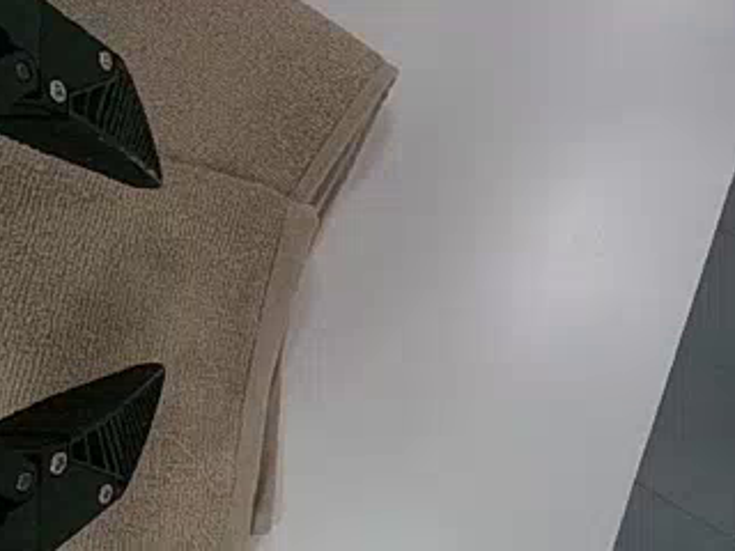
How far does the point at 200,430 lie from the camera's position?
0.207 meters

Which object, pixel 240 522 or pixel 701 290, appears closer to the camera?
pixel 240 522

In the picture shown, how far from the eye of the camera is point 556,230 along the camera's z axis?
0.308m

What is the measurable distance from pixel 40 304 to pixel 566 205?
0.285 metres

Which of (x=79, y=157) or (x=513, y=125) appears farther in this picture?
(x=513, y=125)

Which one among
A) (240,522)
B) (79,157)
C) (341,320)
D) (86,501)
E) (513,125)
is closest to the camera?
(86,501)

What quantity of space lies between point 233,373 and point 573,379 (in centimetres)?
19.7

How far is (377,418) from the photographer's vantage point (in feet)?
0.836

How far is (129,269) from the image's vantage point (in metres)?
0.201

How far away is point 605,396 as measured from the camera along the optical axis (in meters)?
0.302

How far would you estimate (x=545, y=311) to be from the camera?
29.7cm

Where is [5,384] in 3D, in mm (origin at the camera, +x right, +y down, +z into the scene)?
(-136, 41, 180)

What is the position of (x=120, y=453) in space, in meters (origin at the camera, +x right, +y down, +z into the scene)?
(-0.077, 0.055, 0.151)

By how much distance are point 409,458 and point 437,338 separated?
0.064 metres

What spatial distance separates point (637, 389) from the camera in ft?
1.019

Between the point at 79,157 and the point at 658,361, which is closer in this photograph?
the point at 79,157

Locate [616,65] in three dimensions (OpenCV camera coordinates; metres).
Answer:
(0.169, -0.143, 0.344)

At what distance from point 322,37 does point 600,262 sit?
21.1cm

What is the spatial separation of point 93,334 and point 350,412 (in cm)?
12.4

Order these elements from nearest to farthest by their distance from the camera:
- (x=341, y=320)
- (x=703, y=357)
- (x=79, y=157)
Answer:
(x=79, y=157)
(x=341, y=320)
(x=703, y=357)

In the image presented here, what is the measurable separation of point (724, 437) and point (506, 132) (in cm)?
152.4

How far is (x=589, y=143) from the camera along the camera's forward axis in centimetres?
32.6

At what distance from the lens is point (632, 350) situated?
314 millimetres
